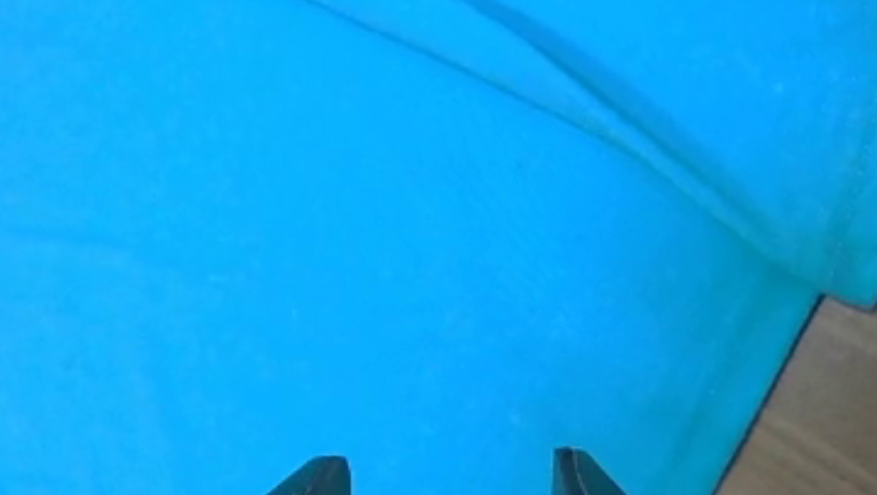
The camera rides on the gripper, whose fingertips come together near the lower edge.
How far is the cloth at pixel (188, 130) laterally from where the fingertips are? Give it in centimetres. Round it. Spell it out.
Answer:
Ten centimetres to the left
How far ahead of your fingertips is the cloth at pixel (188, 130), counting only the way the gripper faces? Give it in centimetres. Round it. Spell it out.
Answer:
Twenty centimetres
